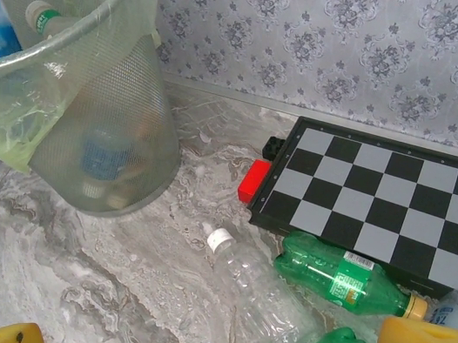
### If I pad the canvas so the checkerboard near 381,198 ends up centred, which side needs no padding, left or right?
Left.

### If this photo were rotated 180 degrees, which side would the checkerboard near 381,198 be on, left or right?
Left.

